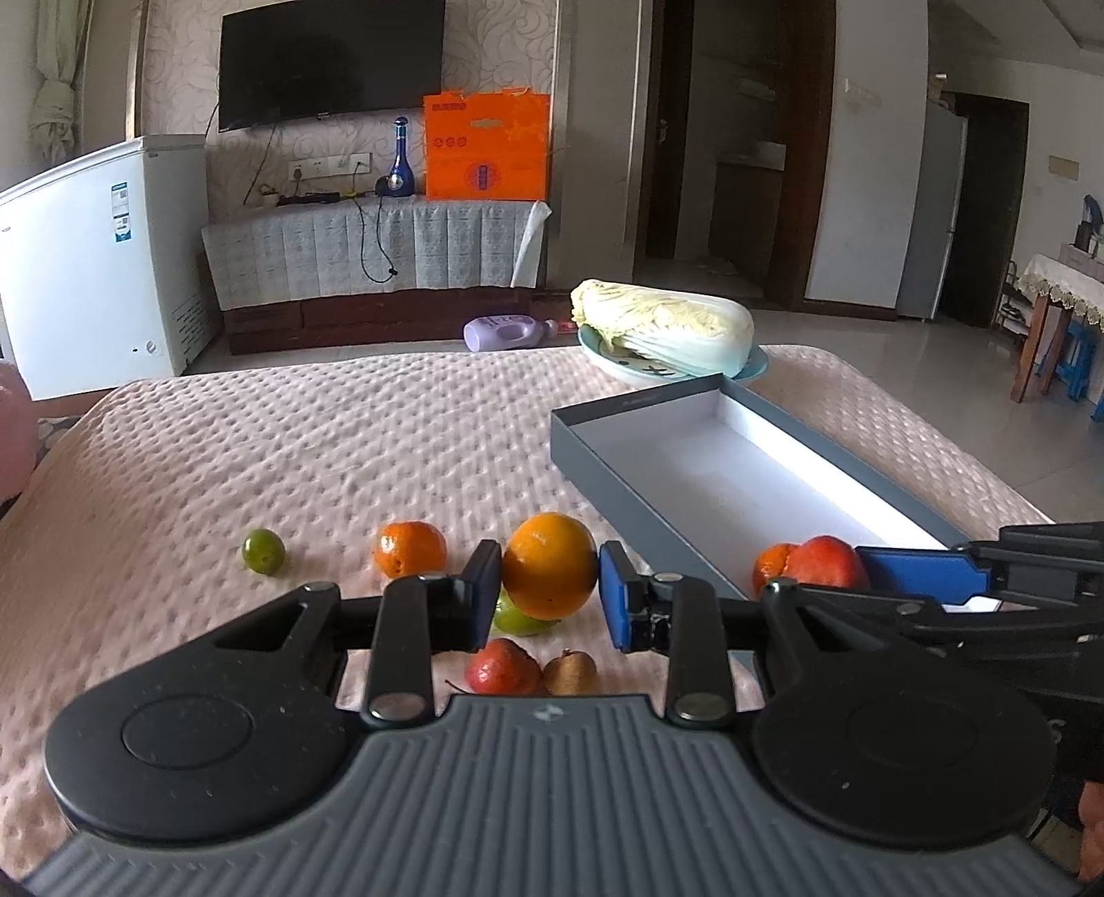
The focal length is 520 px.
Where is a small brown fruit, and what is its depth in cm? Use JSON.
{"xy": [570, 673], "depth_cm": 21.0}
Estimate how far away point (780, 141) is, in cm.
294.5
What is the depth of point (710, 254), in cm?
349.8
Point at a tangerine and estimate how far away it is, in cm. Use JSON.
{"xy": [411, 549], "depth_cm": 26.0}
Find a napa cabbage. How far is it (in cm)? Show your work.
Location: (663, 332)
Edge pixels: (656, 361), (666, 290)
Size in the image = sqrt((666 - 656)^2 + (361 - 290)^2) = 72 px
True size: about 7.5 cm
Distance from the camera = focal length * true size / size in the image = 520 * 7.5 / 72 = 54.2 cm
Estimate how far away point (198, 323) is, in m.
1.595
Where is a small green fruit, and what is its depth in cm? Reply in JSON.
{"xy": [263, 550], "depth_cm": 26.1}
